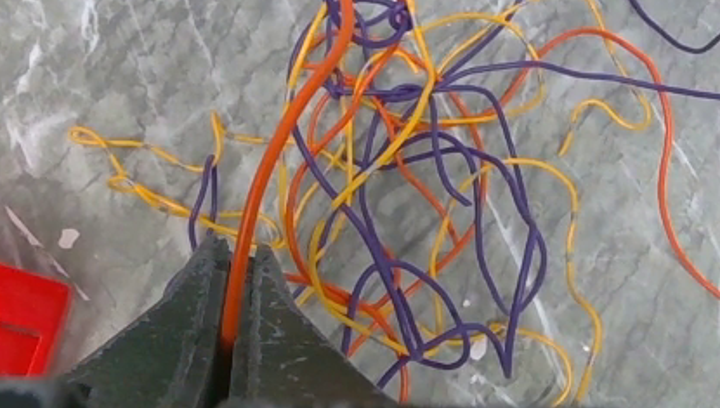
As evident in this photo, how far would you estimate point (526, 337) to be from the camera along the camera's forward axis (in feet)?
0.873

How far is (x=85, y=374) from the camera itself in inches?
3.18

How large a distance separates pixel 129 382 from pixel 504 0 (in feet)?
0.802

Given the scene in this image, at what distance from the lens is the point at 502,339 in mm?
264

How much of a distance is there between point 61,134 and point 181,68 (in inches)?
1.86

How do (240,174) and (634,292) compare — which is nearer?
(240,174)

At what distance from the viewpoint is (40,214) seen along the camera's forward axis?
0.240m

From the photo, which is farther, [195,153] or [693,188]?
[693,188]

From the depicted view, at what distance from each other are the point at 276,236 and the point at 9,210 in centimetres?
9.0

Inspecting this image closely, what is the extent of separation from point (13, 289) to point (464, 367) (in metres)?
0.147

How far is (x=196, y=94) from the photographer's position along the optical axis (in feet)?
0.846

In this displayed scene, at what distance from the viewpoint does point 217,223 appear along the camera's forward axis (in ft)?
0.827

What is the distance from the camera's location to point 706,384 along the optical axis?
27.6 centimetres

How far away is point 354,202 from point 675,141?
124mm

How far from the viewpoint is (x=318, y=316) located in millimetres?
253

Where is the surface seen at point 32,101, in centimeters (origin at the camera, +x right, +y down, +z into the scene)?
(-11.3, -3.5, 24.5)

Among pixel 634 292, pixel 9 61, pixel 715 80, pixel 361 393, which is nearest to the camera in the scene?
pixel 361 393

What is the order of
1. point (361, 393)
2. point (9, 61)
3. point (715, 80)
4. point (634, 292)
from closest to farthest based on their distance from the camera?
point (361, 393) < point (9, 61) < point (634, 292) < point (715, 80)

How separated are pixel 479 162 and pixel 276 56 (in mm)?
82

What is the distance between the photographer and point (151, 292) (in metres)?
0.243

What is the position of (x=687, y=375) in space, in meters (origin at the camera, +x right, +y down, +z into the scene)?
(0.112, 0.059, 0.276)

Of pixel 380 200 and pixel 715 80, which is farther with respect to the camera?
pixel 715 80

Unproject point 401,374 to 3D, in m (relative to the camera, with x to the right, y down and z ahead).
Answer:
(0.013, 0.056, 0.254)
